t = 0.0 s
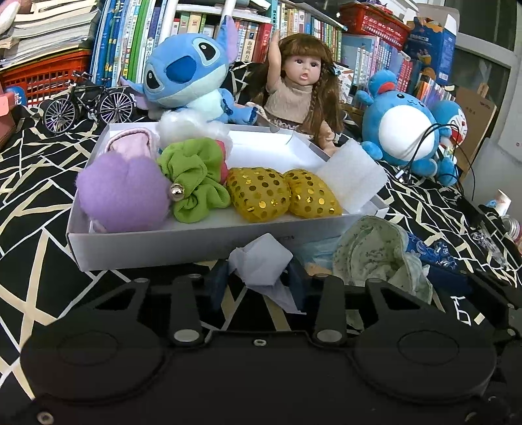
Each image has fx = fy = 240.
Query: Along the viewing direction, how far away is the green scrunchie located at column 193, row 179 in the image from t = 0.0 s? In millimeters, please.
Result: 200
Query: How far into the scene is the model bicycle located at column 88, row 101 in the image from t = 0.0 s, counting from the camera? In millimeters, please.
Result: 328
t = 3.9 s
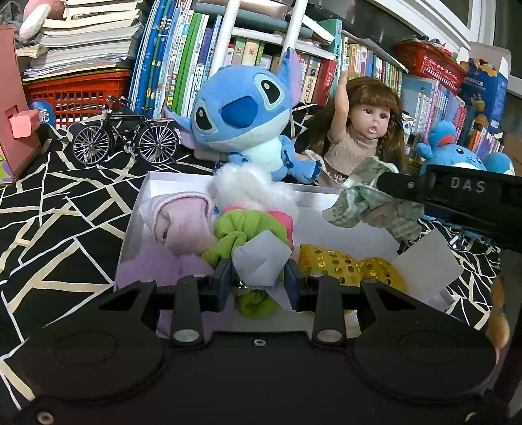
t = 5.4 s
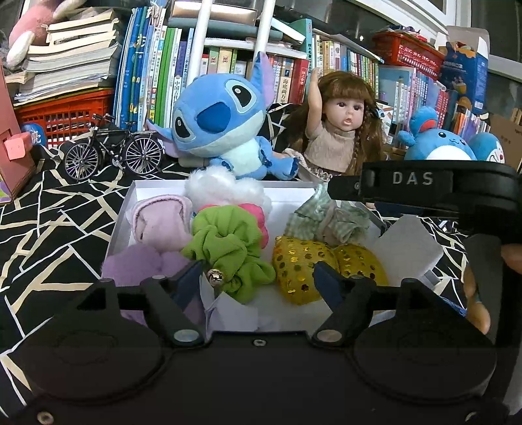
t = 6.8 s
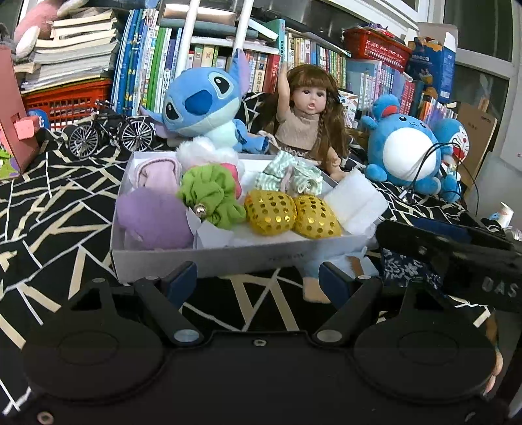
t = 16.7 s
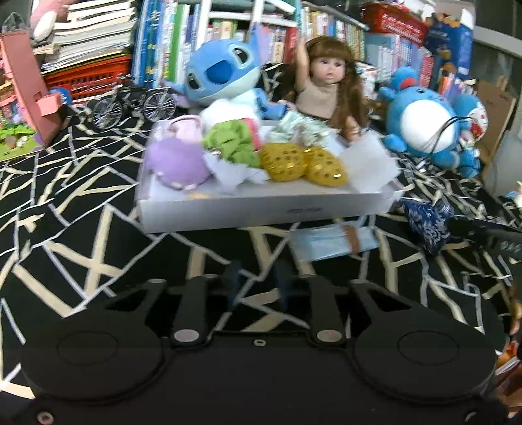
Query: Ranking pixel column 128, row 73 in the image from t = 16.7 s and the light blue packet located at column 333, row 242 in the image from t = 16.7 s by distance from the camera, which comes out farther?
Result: pixel column 128, row 73 in the image from t = 16.7 s
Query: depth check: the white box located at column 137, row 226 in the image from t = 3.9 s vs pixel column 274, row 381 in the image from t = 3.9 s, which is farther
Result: white box located at column 137, row 226 in the image from t = 3.9 s
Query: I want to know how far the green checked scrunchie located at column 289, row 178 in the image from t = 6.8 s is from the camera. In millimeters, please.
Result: 312
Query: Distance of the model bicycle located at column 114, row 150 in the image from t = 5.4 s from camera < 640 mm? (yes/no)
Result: Yes.
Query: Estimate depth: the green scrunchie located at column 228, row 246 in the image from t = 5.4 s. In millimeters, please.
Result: 188
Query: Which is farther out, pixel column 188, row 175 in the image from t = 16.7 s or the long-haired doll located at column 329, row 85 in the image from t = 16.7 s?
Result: long-haired doll located at column 329, row 85 in the image from t = 16.7 s
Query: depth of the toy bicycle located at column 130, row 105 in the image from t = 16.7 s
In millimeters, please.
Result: 410
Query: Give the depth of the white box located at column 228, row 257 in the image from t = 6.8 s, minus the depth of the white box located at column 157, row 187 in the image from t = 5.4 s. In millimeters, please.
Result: -90
